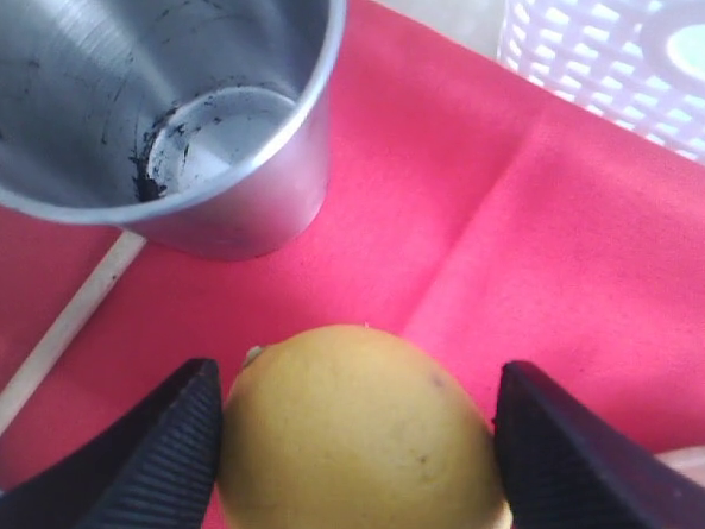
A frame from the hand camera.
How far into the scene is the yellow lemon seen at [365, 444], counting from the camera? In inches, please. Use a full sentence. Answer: The yellow lemon seen at [365, 444] lies at roughly 3.9 in from the camera.
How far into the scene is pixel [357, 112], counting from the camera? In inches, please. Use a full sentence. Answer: Pixel [357, 112] lies at roughly 6.8 in from the camera.
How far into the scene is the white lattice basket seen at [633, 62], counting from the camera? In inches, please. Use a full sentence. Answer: The white lattice basket seen at [633, 62] lies at roughly 5.3 in from the camera.
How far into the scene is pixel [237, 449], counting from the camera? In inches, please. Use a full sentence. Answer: Pixel [237, 449] lies at roughly 4.3 in from the camera.
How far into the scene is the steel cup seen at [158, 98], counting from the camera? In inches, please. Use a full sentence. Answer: The steel cup seen at [158, 98] lies at roughly 6.8 in from the camera.
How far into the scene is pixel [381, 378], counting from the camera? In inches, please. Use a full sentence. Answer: Pixel [381, 378] lies at roughly 4.3 in from the camera.
